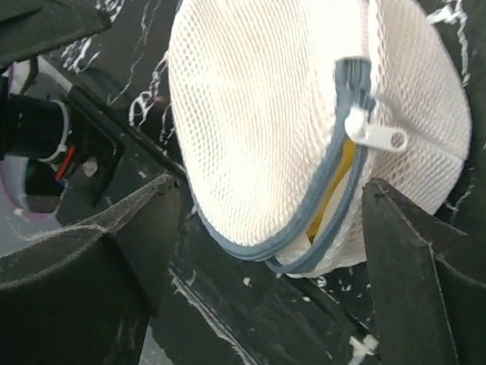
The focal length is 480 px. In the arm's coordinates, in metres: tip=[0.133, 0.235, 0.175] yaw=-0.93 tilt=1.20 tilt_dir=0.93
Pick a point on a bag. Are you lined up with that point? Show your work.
Bag: at (320, 105)
Going straight down, the gripper lands at: (323, 195)
Error right in the picture ≈ 0.006 m
Error up in the picture ≈ 0.031 m
Picture right, in the arm's axes = (cos(yaw), sin(yaw)) = (cos(-0.93), sin(-0.93)) = (0.598, -0.802)
Picture up, in the arm's axes = (-sin(yaw), cos(yaw)) = (0.802, 0.598)
Move = error right × picture right + error up × picture up = 0.006 × (0.598, -0.802) + 0.031 × (0.802, 0.598) = (0.028, 0.014) m
Target = tip + move = (0.133, 0.235) + (0.028, 0.014) = (0.161, 0.249) m
Length of the move = √(0.028² + 0.014²) = 0.031 m
Lined up (within 0.02 m)? 0.031 ≥ 0.02, so no
